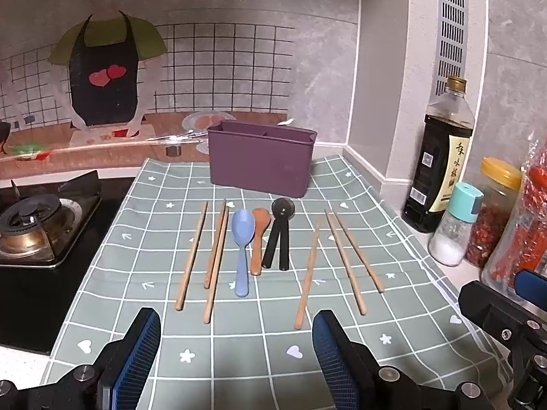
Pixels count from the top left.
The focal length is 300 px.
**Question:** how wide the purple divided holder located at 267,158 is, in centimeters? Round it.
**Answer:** Roughly 18 cm

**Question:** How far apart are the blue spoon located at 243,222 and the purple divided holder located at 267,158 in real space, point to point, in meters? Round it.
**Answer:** Roughly 0.15 m

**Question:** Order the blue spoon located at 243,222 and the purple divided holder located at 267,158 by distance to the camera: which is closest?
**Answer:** The blue spoon

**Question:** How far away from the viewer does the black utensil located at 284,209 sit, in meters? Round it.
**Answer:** Roughly 0.47 m

